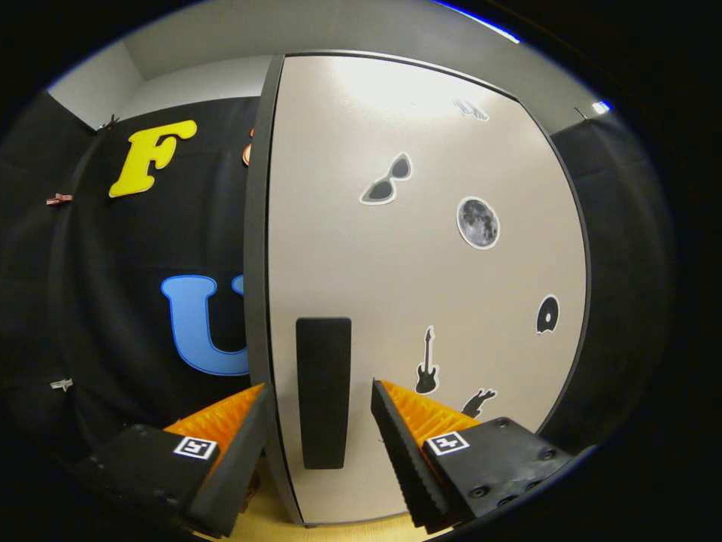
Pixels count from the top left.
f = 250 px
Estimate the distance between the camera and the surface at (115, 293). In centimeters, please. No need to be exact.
I'd estimate 39 cm.

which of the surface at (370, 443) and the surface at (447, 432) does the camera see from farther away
The surface at (370, 443) sits farther back.

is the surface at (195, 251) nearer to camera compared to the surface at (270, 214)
No

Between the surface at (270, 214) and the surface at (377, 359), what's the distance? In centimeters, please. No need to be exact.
roughly 13 cm

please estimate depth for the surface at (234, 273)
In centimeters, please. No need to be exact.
Approximately 51 cm.

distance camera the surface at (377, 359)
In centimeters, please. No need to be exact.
16 cm.

